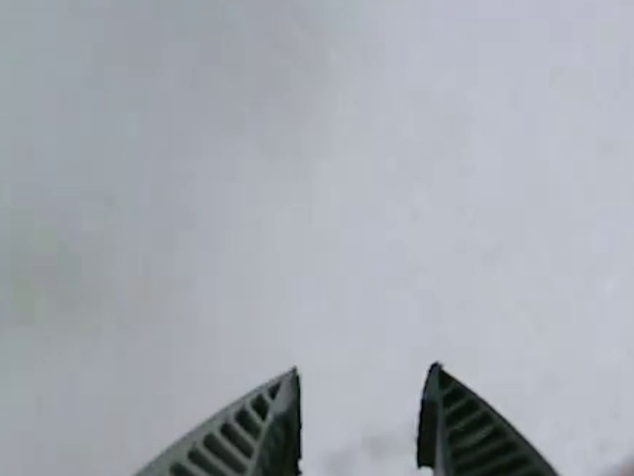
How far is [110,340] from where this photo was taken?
0.226m

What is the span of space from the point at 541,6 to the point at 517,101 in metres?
0.035

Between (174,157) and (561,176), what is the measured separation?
0.445 ft

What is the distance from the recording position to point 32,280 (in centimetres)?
22.8

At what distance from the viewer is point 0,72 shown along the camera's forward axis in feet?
0.771

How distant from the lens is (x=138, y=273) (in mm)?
229

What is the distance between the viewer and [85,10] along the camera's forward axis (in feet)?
0.780

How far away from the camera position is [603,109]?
236 millimetres

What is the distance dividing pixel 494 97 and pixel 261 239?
0.316ft

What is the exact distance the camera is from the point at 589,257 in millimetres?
232

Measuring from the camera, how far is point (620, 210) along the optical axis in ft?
0.765

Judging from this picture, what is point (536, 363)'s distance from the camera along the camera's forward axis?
8.99 inches

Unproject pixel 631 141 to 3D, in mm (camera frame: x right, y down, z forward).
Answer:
(112, -34, 235)

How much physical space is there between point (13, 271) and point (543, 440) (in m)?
0.192

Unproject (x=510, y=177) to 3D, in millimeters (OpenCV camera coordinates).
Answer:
(68, -21, 233)

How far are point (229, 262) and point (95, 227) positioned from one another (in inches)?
1.84

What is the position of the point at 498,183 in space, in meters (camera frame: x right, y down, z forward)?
(0.064, -0.019, 0.233)

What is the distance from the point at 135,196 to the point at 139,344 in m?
0.051
